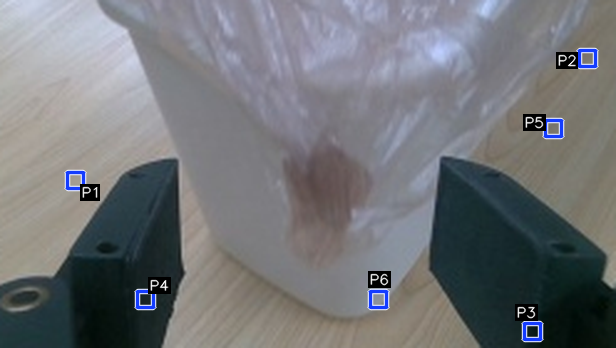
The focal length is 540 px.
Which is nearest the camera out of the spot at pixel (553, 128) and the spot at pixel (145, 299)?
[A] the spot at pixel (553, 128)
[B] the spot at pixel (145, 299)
B
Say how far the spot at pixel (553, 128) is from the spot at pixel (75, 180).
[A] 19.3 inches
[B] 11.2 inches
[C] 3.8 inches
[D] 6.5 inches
B
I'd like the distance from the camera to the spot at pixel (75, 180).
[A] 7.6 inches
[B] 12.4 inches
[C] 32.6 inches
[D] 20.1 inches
B
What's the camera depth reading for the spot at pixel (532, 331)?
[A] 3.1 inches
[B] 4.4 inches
A
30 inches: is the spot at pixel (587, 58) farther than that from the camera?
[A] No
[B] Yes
A
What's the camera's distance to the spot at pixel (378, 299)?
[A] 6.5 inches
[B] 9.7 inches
B
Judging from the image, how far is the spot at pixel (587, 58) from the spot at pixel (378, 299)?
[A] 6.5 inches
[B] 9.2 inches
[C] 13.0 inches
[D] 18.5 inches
B
